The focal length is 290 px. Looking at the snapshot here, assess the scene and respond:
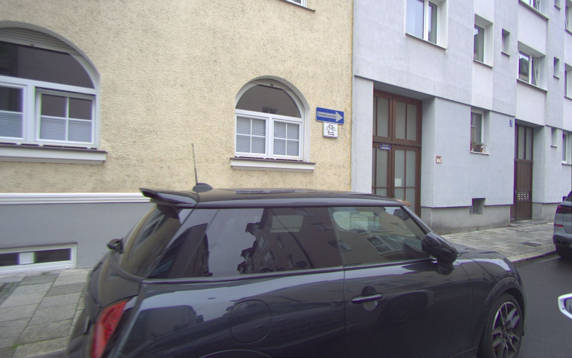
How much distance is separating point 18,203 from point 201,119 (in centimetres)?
279

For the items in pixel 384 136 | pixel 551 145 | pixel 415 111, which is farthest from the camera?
pixel 551 145

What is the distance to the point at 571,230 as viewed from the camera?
6.15m

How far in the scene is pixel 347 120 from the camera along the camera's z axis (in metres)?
6.89

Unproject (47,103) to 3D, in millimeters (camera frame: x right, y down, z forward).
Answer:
(-7014, -2182, 8539)

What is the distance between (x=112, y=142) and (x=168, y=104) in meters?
1.04

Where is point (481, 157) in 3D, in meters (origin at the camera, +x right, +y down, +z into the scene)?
(6.38, -0.74, 9.70)

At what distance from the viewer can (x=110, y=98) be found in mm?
4500

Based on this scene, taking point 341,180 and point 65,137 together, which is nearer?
point 65,137

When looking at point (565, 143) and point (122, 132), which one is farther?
point (565, 143)

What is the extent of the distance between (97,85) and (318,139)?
13.6 ft

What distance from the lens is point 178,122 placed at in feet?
16.4

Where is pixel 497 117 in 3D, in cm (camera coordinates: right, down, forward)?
(728, -213, 1018)

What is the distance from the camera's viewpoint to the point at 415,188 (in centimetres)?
875

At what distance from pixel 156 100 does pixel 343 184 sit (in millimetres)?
4221

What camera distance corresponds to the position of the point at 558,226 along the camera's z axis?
6.34m

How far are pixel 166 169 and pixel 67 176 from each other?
1.34 meters

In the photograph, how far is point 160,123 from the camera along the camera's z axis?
488 centimetres

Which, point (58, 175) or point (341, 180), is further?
point (341, 180)

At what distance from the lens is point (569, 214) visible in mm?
6165

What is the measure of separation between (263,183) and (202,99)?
1.89 metres

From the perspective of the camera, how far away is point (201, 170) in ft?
17.2

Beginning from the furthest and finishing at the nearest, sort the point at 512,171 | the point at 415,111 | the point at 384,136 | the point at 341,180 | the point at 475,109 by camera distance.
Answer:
the point at 512,171, the point at 475,109, the point at 415,111, the point at 384,136, the point at 341,180
